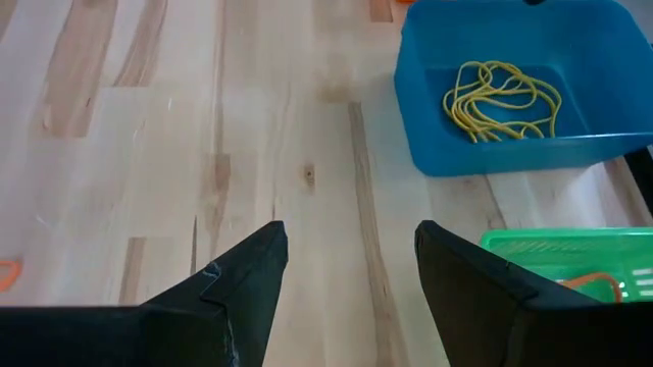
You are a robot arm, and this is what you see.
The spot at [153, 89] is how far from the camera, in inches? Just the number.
10.8

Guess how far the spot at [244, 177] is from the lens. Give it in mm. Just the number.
251

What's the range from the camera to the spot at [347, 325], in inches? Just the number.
8.5

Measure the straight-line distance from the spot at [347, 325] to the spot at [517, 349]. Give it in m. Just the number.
0.170

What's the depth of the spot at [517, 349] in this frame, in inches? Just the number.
2.4

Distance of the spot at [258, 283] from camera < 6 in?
yes

